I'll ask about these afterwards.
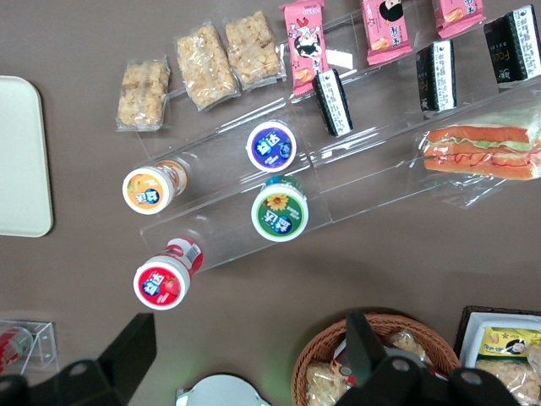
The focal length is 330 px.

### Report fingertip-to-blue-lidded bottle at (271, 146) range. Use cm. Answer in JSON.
{"value_cm": 23.4}

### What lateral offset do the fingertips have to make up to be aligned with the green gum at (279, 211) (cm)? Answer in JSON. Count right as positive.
{"right_cm": 1.4}

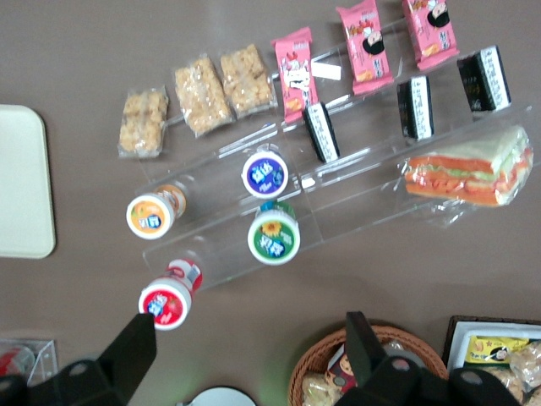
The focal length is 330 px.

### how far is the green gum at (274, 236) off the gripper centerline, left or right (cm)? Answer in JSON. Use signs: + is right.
{"right_cm": 1.0}

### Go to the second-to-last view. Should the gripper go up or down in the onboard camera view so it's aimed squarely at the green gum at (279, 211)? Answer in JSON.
{"value": "up"}

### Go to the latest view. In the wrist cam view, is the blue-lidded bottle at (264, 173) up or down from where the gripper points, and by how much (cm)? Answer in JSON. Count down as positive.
{"down_cm": -5.8}

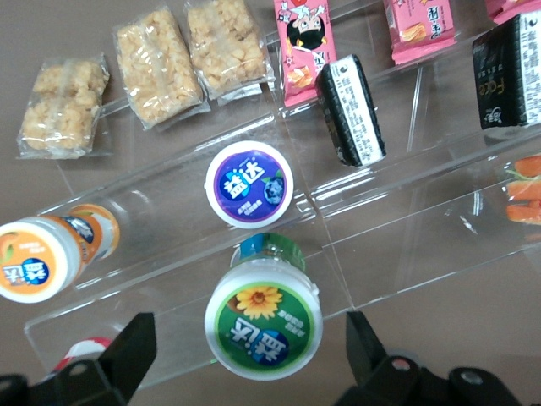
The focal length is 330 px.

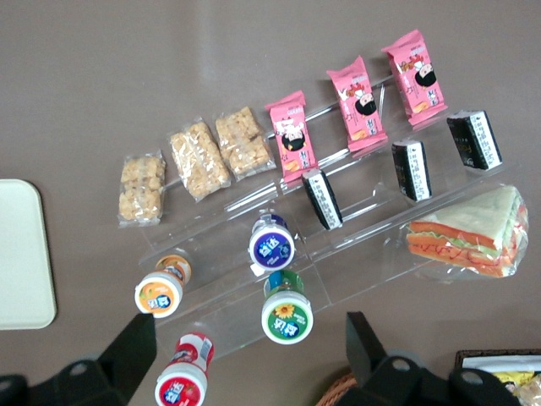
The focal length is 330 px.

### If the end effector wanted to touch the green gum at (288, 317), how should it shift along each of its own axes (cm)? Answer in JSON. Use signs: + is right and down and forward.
{"right_cm": 2.3, "down_cm": 9.1, "forward_cm": 17.8}

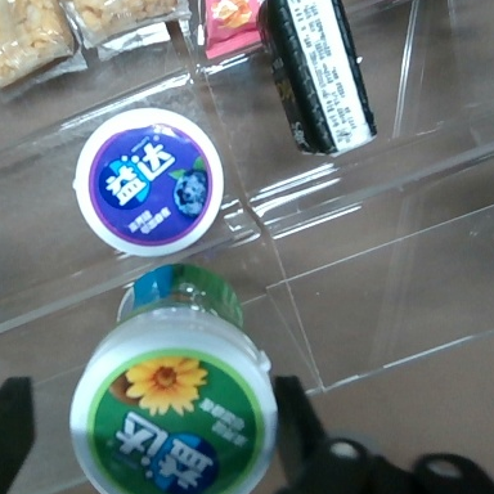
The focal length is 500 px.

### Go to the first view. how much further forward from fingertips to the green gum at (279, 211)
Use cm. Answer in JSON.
{"value_cm": 16.0}

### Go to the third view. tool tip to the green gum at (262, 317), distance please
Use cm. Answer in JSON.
{"value_cm": 0.9}

